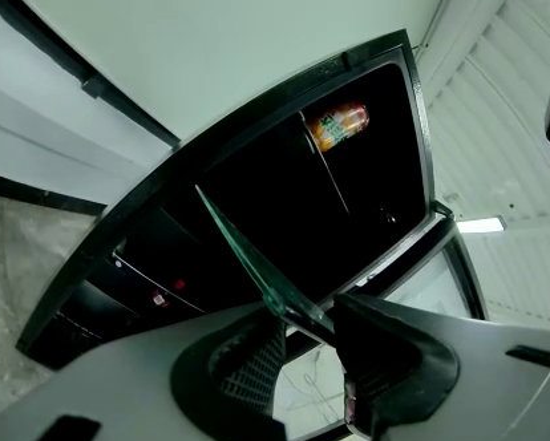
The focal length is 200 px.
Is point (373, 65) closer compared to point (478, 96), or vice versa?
point (373, 65)

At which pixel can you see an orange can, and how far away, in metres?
(339,126), 0.273 metres

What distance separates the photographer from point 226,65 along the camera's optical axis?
70.1 centimetres

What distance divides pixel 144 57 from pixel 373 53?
29.63 inches

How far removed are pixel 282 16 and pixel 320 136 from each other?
2.463 feet

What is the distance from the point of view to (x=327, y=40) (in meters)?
0.770

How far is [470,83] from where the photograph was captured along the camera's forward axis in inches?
42.63

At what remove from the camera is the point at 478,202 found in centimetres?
188.4

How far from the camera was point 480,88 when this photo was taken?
3.375 ft

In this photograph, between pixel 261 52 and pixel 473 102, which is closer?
pixel 261 52

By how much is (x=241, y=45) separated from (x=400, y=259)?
3.023ft

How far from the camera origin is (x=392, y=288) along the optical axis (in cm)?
31.4

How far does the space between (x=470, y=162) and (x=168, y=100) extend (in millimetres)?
2999

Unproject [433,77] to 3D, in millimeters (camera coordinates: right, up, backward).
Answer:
(1523, 1400, -1291)

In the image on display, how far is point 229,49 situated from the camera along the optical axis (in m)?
0.636

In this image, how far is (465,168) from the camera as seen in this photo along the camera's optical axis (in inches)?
71.31

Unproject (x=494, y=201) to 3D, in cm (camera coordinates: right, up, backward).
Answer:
(269.8, 16.8, -159.8)

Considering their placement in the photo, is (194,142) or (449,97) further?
(449,97)
